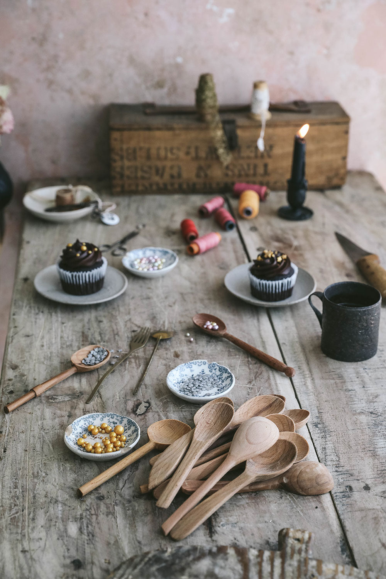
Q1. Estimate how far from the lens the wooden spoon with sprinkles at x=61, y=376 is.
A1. Its depth is about 107.2 cm.

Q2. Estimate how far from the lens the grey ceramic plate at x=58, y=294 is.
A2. Its depth is about 123.9 cm.

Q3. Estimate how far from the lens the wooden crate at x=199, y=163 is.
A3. Its depth is about 160.4 cm.

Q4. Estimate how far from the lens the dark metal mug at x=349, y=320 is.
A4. Its depth is about 107.7 cm.

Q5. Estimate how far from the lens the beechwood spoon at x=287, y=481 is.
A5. Its depth is about 92.5 cm.

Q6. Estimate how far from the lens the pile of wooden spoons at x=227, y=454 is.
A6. Its depth is about 93.8 cm.

